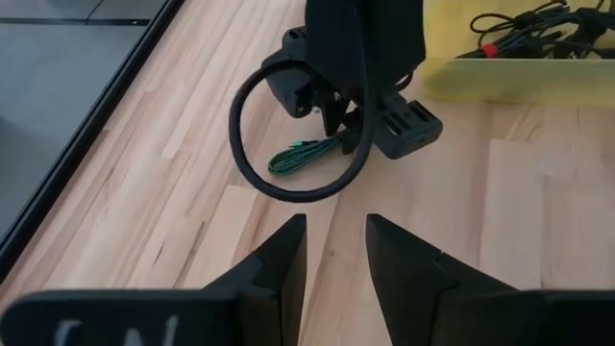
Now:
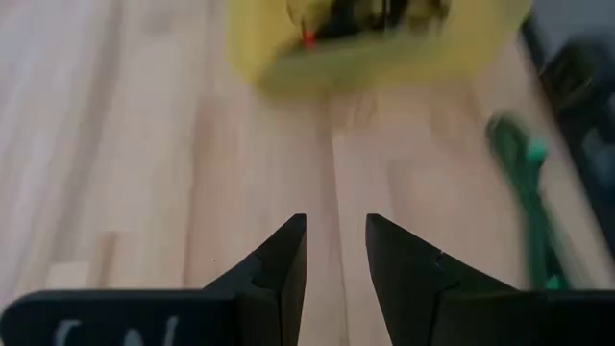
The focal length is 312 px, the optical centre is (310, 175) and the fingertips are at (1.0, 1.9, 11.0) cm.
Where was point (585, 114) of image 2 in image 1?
out of view
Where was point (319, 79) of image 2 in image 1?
[486, 87]
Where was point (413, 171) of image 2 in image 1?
[568, 190]
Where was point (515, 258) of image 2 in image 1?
out of view
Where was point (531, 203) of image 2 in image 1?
out of view
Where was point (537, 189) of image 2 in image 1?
out of view
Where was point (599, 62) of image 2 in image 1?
out of view
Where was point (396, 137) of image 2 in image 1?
[558, 157]
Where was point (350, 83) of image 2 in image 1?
[517, 95]
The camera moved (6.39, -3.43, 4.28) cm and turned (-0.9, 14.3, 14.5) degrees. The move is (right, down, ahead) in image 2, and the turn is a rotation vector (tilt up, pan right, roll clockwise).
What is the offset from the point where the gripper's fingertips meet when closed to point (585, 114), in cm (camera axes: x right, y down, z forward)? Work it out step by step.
In image 1: out of view, so can't triangulate
Depth ≈ 24.6 cm
Right of the camera ≈ 22.0 cm
Down from the camera ≈ -4.9 cm
Offset = (right, down, depth) - fingertips = (22.0, -4.9, 24.6) - (1.0, 1.9, 11.0) = (21.0, -6.8, 13.6) cm
Between the fingers? no
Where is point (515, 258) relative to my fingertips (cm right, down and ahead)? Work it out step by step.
In image 1: out of view, so can't triangulate
Depth ≈ 24.1 cm
Right of the camera ≈ 16.0 cm
Down from the camera ≈ 6.4 cm
Offset = (right, down, depth) - fingertips = (16.0, 6.4, 24.1) - (1.0, 1.9, 11.0) = (15.0, 4.5, 13.1) cm
Between the fingers? no
